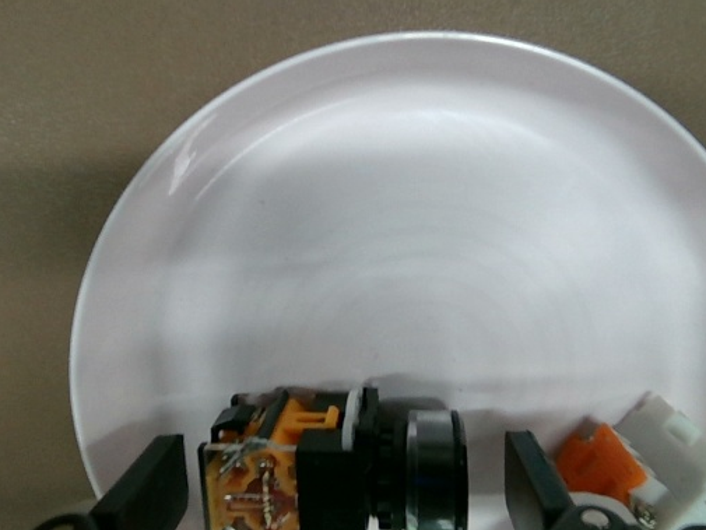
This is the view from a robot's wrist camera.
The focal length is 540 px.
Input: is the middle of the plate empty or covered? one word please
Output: empty
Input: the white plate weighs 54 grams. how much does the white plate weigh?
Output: 54 grams
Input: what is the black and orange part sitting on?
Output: it's on the white plate.
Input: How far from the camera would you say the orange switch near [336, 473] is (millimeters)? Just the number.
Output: 134
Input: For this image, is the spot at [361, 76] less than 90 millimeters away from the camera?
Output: no
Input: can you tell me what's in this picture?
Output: a white round plate on a brownish surface with a black and orange switch-like part and a white and orange piece near the bottom, plus black gripper fingers at the edge.
